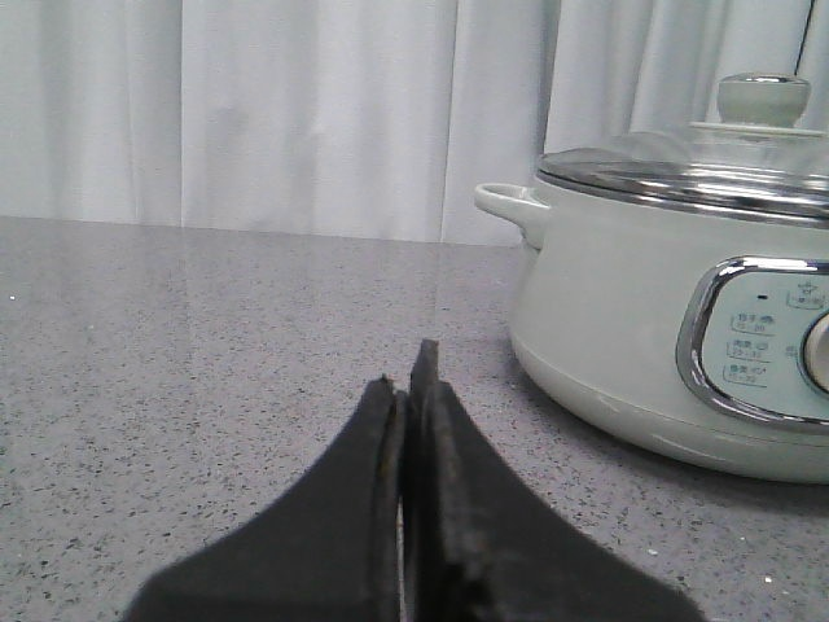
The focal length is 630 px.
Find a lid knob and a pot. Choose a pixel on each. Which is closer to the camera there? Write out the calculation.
Lid knob: at (764, 99), depth ≈ 34.8 cm
Pot: at (675, 325), depth ≈ 29.2 cm
Compare the depths: 29.2 < 34.8
Closer: pot
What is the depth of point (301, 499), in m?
0.075
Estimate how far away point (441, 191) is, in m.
0.783
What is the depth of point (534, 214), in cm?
35.2
